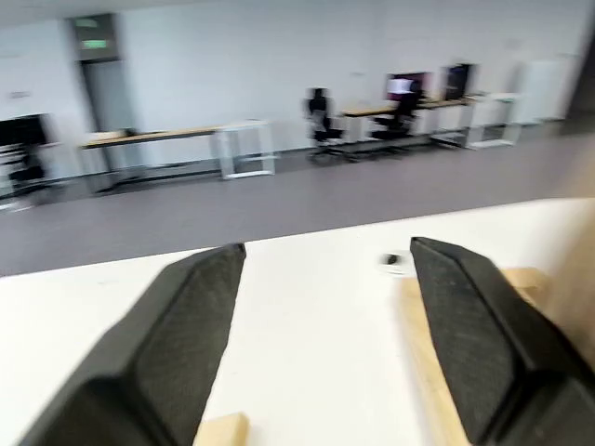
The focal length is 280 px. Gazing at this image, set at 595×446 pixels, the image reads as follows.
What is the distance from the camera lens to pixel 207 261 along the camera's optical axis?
75 mm

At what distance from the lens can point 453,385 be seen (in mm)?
71

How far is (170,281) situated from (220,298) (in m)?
0.017

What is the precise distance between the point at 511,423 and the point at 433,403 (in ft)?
0.656

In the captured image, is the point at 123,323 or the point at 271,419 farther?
the point at 271,419

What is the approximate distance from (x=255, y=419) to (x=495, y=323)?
0.224 m

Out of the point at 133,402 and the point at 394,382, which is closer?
the point at 133,402

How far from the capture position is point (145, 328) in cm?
5.4

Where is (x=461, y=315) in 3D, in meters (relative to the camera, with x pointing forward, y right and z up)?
(0.067, 0.035, -0.019)

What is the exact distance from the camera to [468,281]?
0.065 m

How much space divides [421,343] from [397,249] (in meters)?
0.190

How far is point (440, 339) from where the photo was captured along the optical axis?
7.7 centimetres

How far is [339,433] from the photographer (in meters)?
0.207

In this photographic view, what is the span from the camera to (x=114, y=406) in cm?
4.7

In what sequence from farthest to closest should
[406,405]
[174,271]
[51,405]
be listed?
[406,405] > [174,271] > [51,405]

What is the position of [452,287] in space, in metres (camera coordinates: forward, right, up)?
(0.071, 0.035, -0.013)

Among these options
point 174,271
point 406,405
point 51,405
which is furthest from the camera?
point 406,405

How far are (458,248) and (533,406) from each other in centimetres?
4.0

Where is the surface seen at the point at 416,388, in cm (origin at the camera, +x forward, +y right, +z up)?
(23.3, 8.4, -12.5)

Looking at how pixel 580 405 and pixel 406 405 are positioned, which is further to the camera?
pixel 406 405

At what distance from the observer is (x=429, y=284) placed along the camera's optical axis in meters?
0.083

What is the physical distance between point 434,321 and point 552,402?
0.114 feet

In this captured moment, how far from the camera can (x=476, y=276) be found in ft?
0.216
